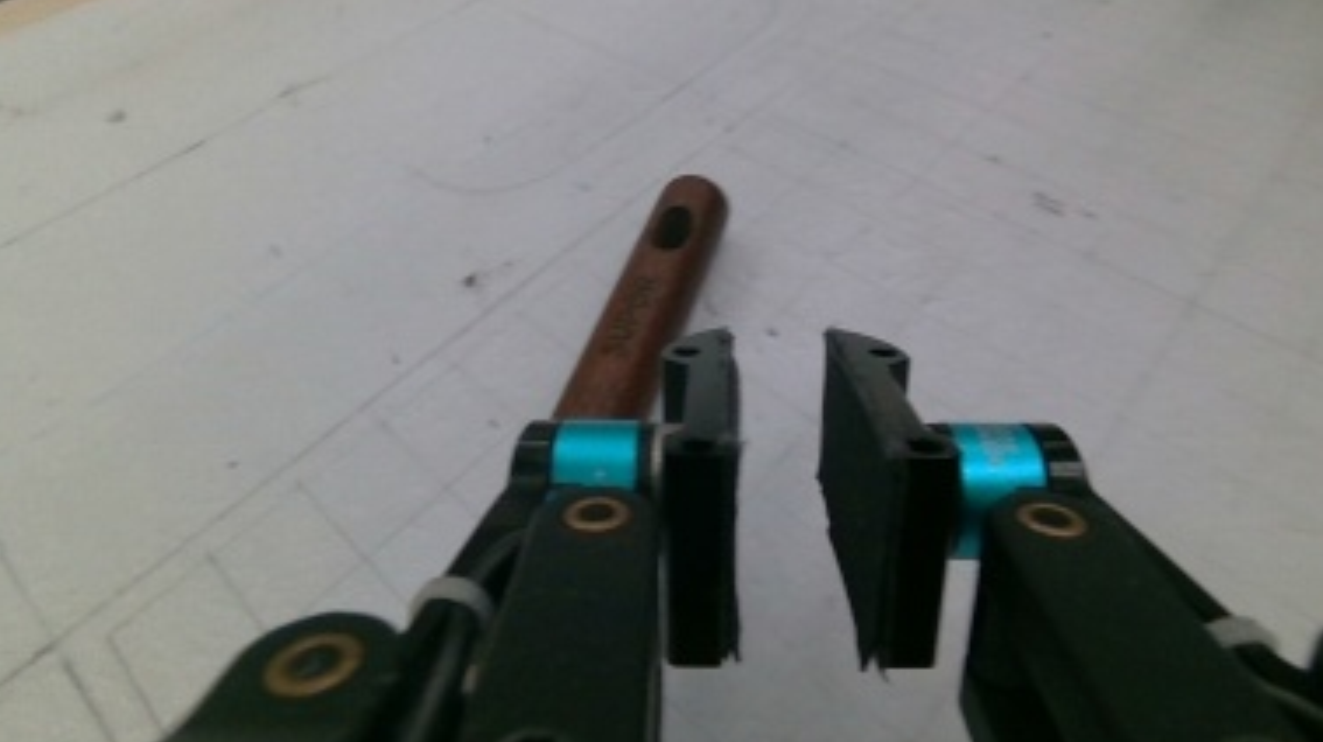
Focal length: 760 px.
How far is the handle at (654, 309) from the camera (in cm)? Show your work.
True size ≈ 1.7 cm
Opposite edges: (612, 289), (685, 324)
Size in pixels = √((685 − 612)² + (324 − 289)²) = 81 px
Depth = focal length × true size / size in pixels = 760 × 1.7 / 81 = 16.0 cm
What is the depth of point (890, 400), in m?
0.08
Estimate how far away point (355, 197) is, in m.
0.21
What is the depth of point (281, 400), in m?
0.17
